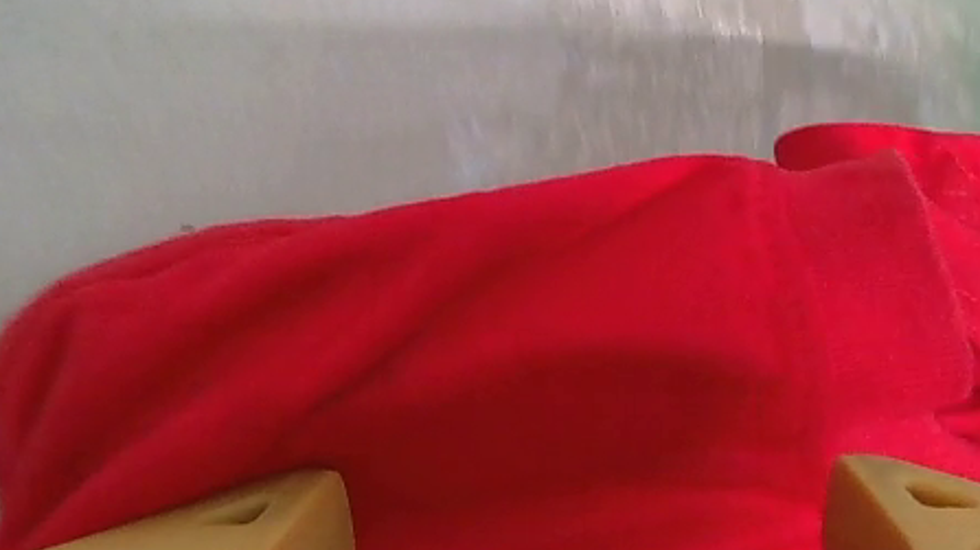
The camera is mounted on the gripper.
> how far is the red cloth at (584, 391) off the gripper line vertically in the hand cam
0.7 cm up.
> If we only count the gripper's forward direction, how far is the red cloth from the fingertips?
1.0 cm.
